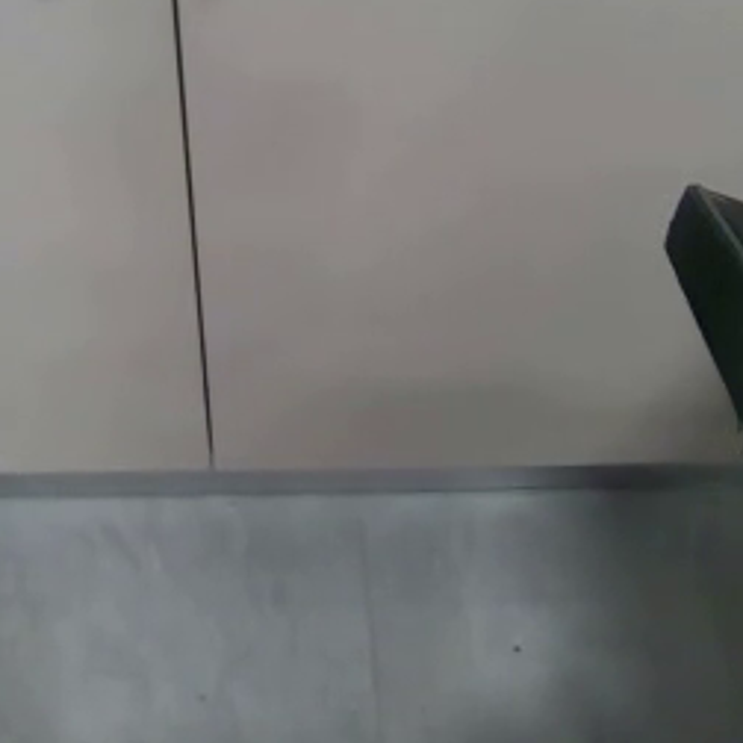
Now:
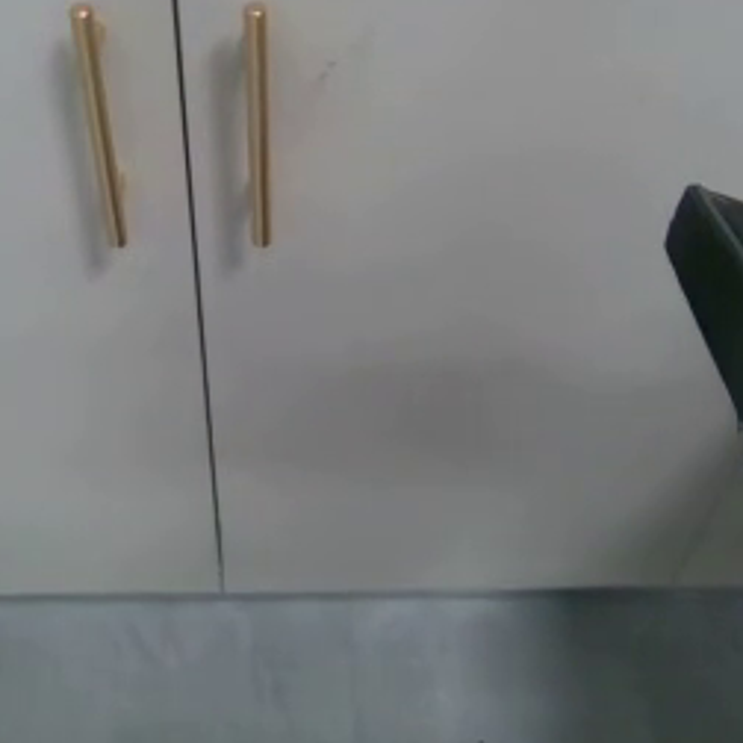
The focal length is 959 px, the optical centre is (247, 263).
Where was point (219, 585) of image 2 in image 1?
[209, 463]
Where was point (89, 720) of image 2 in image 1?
[57, 627]
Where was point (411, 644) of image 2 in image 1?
[432, 543]
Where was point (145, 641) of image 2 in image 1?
[124, 540]
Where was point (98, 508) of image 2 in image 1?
[61, 346]
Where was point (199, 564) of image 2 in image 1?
[183, 429]
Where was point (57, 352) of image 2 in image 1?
[1, 105]
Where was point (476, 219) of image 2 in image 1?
out of view
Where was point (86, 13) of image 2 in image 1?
out of view
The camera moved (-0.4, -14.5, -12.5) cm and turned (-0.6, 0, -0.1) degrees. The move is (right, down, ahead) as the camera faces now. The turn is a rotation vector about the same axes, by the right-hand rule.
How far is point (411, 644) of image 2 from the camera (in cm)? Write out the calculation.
Same point in image 1: (432, 543)
Lens distortion: small
With the camera's turn undone = (432, 543) rotated by (0.6, 0, 0.1) degrees = (431, 532)
Disparity in y = 532 - 644 = -112 px
Pixels from centre = 532 - 263 = 269 px
Depth = (focal length × move down - pixels from centre × move ahead) / disparity = (959 × (-14.5) - 269 × (-12.5)) / (-112) = (-13905.5 - (-3362.5)) / (-112) = -10543 / (-112) = 94.1 cm
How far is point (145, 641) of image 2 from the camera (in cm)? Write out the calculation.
Same point in image 1: (124, 540)
Lens distortion: small
With the camera's turn undone = (124, 540) rotated by (0.6, 0, 0.1) degrees = (124, 529)
Disparity in y = 529 - 641 = -112 px
Pixels from centre = 529 - 263 = 266 px
Depth = (focal length × move down - pixels from centre × move ahead) / disparity = (959 × (-14.5) - 266 × (-12.5)) / (-112) = (-13905.5 - (-3325)) / (-112) = -10580.5 / (-112) = 94.5 cm
